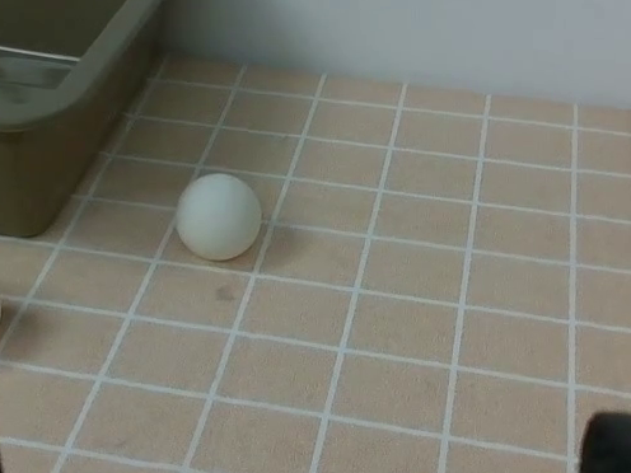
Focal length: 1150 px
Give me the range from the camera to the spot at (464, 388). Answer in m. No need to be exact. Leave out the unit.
0.48
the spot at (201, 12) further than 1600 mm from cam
no
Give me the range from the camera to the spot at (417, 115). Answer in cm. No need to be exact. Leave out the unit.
64
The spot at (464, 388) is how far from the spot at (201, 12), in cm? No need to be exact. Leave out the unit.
30
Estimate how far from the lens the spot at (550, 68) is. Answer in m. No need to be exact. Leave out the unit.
0.65
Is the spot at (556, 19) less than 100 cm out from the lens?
yes
